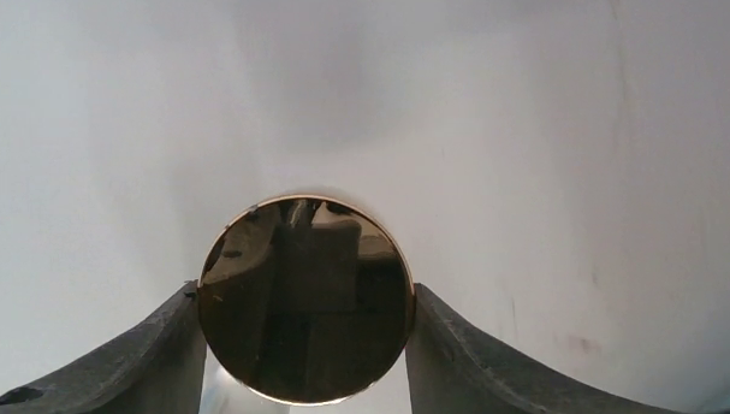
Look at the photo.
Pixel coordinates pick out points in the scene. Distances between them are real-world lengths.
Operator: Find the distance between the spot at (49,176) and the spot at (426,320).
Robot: 0.197 m.
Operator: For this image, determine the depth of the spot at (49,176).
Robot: 0.227 m.
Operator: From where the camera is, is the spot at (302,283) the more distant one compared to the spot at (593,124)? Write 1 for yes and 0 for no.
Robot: 0
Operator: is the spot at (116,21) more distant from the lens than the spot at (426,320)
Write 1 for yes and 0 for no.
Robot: 1
